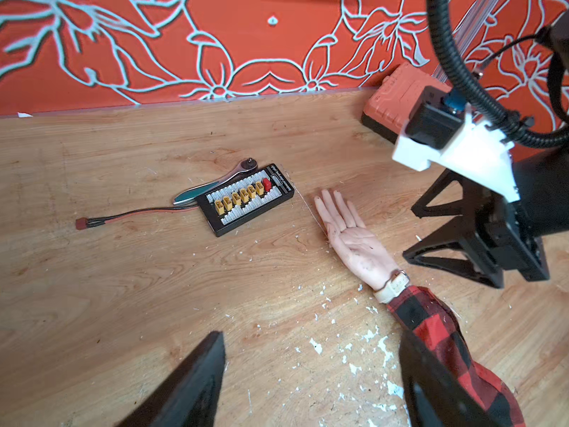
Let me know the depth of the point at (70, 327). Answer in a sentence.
Measured from the camera, the point at (70, 327) is 0.300 m away.
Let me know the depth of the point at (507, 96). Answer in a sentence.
Measured from the camera, the point at (507, 96) is 0.590 m away.
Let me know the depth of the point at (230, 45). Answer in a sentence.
Measured from the camera, the point at (230, 45) is 0.484 m away.
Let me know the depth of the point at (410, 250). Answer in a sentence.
Measured from the camera, the point at (410, 250) is 0.233 m away.
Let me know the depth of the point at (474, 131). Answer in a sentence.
Measured from the camera, the point at (474, 131) is 0.151 m away.
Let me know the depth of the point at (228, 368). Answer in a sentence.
Measured from the camera, the point at (228, 368) is 0.292 m away.
